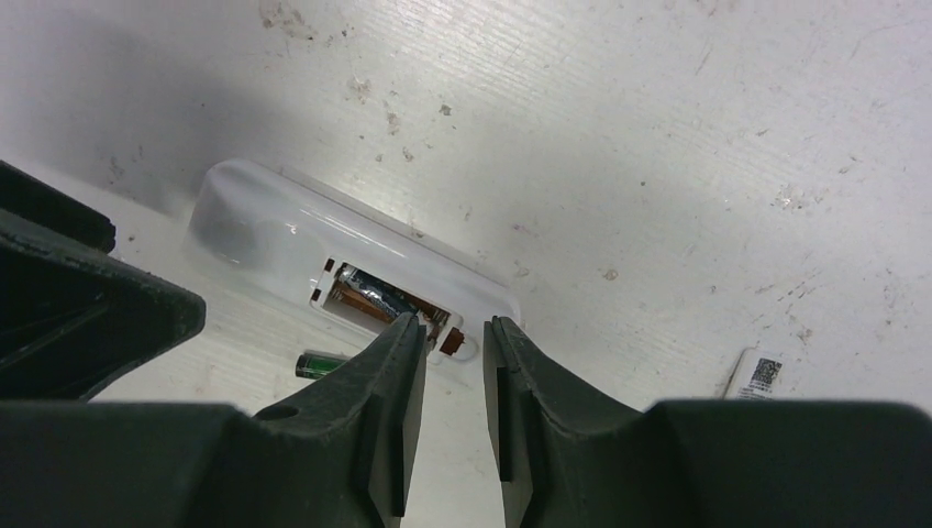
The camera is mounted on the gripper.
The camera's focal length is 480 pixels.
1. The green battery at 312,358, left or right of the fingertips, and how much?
left by 6.3 centimeters
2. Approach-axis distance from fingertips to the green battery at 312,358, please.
2.1 centimeters
